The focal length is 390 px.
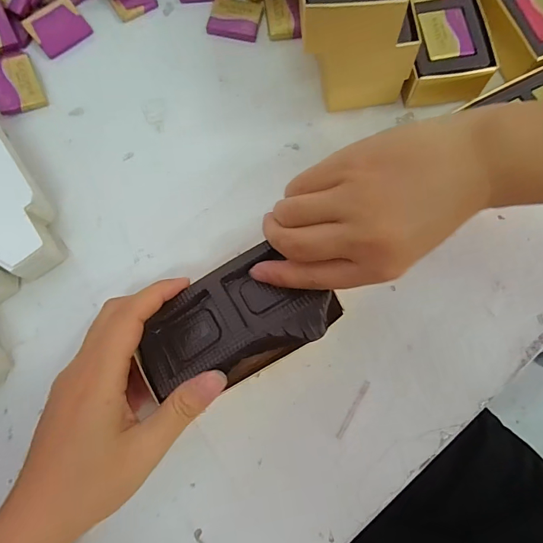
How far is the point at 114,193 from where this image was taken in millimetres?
287

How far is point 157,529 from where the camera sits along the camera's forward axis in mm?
231

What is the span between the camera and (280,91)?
301mm

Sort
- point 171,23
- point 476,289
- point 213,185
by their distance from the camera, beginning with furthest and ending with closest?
point 171,23 > point 213,185 > point 476,289

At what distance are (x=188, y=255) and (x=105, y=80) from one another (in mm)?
154

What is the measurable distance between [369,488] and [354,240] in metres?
0.15

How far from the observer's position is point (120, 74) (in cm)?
31.3

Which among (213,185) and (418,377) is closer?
(418,377)

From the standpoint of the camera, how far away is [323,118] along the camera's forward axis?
29.1 cm

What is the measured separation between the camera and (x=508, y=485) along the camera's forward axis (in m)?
0.35

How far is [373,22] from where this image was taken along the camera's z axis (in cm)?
21.6

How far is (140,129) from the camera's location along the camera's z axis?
299 mm

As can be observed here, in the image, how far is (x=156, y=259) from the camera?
274 millimetres

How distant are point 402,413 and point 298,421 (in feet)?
0.21

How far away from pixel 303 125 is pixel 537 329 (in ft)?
0.70

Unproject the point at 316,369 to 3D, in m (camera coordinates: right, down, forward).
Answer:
(0.030, 0.063, 0.251)

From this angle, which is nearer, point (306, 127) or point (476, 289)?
point (476, 289)

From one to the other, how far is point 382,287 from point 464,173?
0.10 meters

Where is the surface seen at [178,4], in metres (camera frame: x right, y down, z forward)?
(-0.073, -0.212, 0.327)

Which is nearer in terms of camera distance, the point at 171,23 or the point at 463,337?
the point at 463,337

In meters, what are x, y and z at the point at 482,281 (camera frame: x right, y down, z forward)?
(0.143, 0.007, 0.259)

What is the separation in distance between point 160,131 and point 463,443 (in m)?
0.39

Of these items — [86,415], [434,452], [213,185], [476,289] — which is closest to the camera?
[86,415]
